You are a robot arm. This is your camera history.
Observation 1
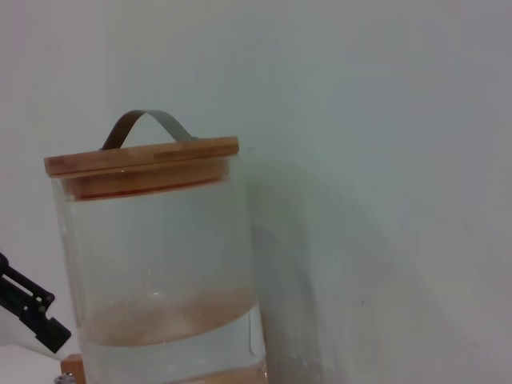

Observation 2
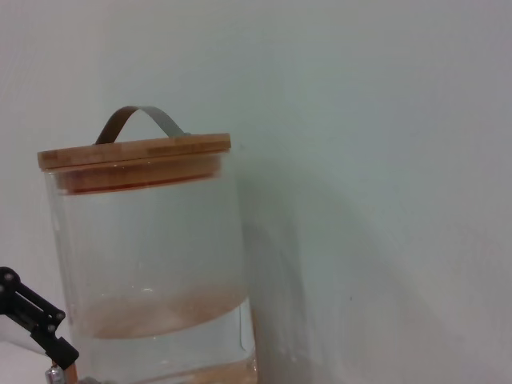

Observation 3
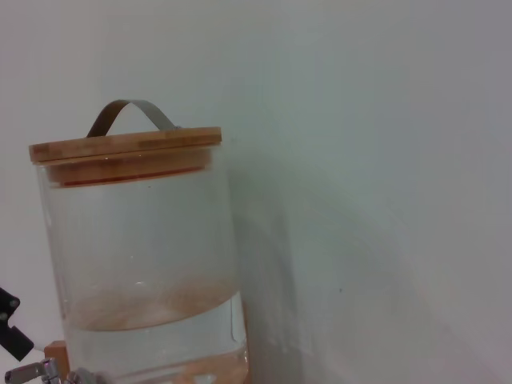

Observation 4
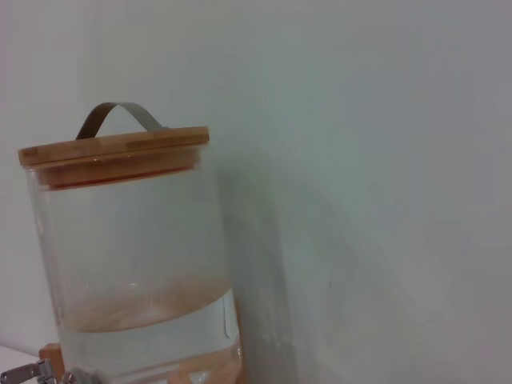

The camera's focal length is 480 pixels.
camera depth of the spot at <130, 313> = 373 mm
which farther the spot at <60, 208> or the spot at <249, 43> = The spot at <249, 43>
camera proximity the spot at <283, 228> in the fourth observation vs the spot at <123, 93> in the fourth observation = The spot at <283, 228> in the fourth observation
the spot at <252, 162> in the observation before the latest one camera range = 485 mm
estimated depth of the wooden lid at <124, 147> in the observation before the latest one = 339 mm
